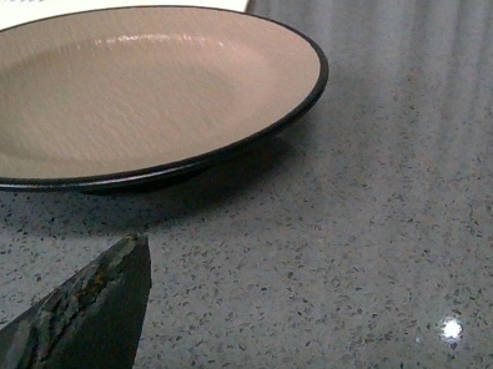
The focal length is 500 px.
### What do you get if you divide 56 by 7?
Dividing 56 by 7 gives 8.

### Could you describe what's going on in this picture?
A shallow, pinkish-beige plate with a dark rim sits on a speckled grey surface. A dark, rough-edged shape pokes in at the lower left, and something white is partly visible behind the plate. A small bright reflection shines on the surface at the lower right.

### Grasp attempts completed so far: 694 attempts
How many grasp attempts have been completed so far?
So far, 694 grasp attempts have been completed.

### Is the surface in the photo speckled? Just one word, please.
Yes

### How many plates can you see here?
Just one

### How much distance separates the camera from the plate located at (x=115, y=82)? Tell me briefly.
From the viewpoint of this photo, the plate located at (x=115, y=82) is 32.1 cm away.

